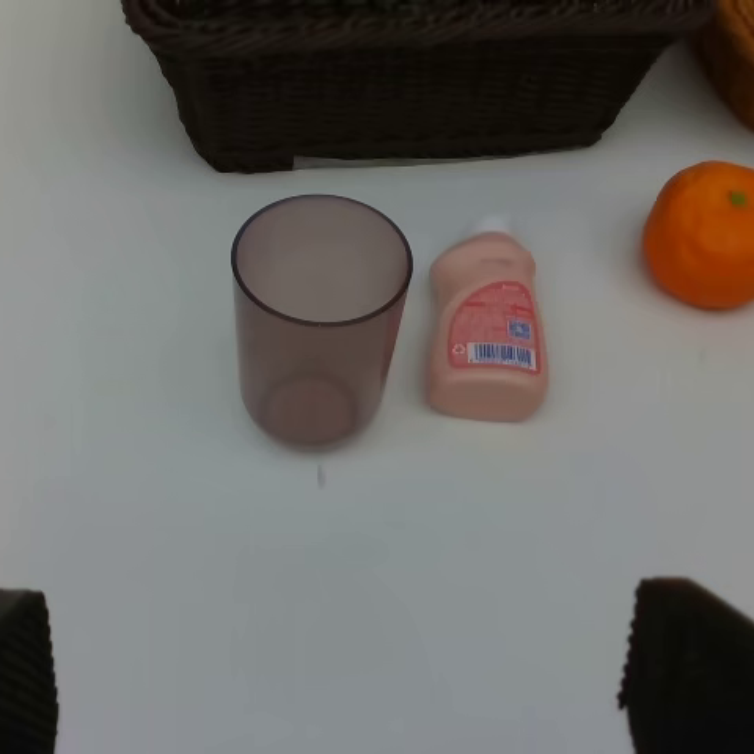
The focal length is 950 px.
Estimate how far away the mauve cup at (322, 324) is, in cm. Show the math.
Real span ≈ 10.8 cm
Endpoints: (322, 195), (322, 446)
Span in pixels = 446 - 195 = 251 px
Distance = focal length · real span / span in pixels = 950 · 10.8 / 251 = 40.9 cm
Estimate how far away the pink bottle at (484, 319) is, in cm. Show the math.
Real span ≈ 4.6 cm
Endpoints: (439, 319), (539, 319)
Span in pixels = 539 - 439 = 100 px
Distance = focal length · real span / span in pixels = 950 · 4.6 / 100 = 43.7 cm
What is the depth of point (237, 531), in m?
0.396
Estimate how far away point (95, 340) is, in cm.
45.3
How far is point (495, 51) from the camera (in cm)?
46.7
